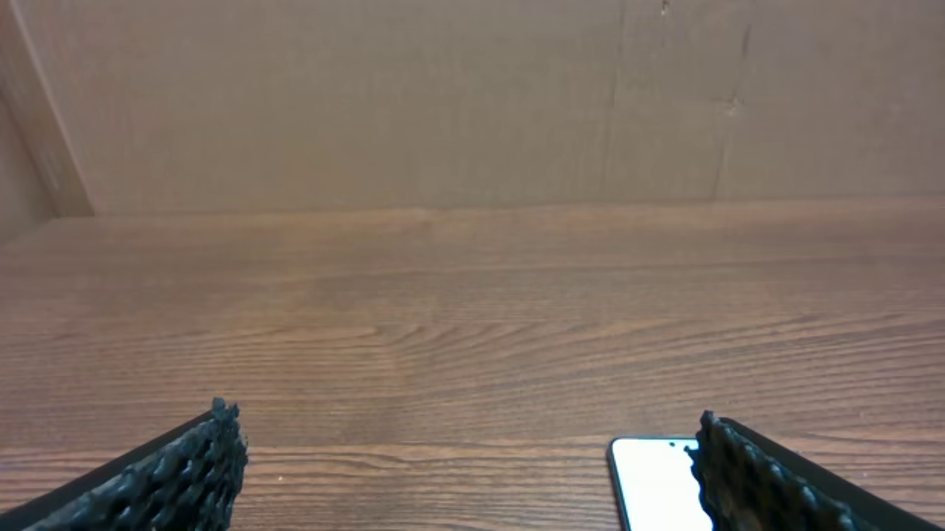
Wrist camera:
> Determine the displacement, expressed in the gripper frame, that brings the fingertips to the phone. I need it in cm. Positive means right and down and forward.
[10.5, 15.6, 13.1]
